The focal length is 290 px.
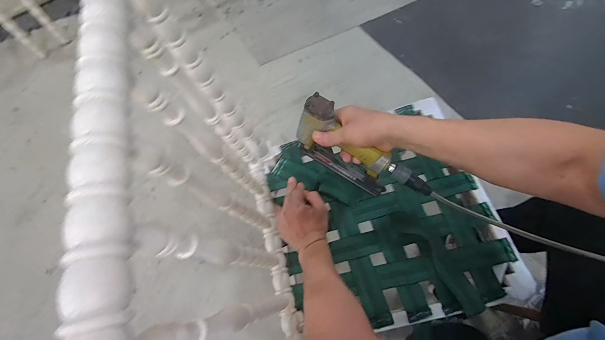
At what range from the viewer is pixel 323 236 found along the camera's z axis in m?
0.55

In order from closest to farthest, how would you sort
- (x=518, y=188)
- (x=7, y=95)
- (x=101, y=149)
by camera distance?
(x=101, y=149)
(x=518, y=188)
(x=7, y=95)

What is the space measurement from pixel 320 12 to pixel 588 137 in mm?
1527

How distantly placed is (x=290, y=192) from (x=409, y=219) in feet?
0.83

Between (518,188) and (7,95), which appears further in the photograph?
(7,95)

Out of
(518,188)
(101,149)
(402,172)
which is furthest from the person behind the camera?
(402,172)

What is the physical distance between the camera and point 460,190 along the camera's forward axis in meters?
0.62

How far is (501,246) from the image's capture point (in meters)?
0.57

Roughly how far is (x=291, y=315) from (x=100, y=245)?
0.37 metres

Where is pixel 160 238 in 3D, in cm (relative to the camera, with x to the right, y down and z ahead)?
(-9.1, 4.4, 18.3)

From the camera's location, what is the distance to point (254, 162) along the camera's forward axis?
0.53 m

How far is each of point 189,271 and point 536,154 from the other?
1070 millimetres

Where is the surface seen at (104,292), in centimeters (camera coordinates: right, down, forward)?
(-9.0, 5.6, 13.0)

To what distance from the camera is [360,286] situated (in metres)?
0.55

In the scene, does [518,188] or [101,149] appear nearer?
[101,149]

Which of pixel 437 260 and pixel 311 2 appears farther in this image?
pixel 311 2

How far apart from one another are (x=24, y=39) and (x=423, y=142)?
167.6 cm

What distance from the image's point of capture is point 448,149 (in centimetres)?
40.5

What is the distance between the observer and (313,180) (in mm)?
644

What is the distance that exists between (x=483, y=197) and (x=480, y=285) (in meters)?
0.18

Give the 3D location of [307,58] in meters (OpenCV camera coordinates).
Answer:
(0.024, -0.514, 1.321)

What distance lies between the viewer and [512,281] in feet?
1.78

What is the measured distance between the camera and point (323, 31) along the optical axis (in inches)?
61.77
